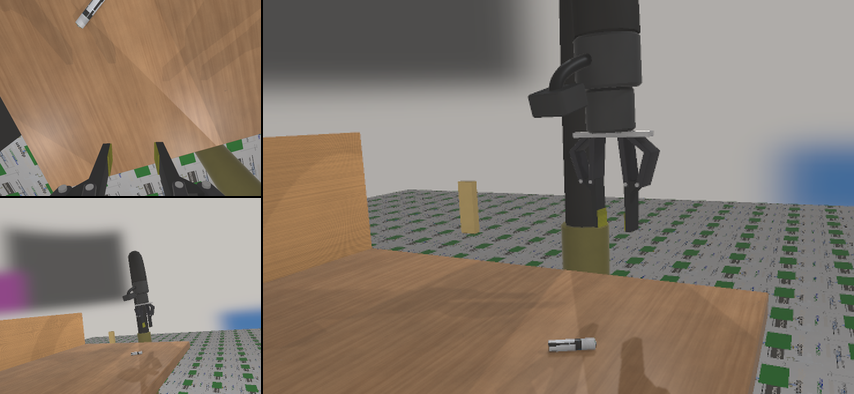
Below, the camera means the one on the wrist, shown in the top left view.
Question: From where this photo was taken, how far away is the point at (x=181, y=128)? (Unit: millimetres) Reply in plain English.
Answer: Around 239 mm.

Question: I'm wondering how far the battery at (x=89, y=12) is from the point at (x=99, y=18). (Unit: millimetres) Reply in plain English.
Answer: About 15 mm, straight-line.

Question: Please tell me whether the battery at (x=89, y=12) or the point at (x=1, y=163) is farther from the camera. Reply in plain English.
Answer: The point at (x=1, y=163), by depth.

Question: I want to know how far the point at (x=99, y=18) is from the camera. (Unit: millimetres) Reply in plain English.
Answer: Somewhere near 201 mm.

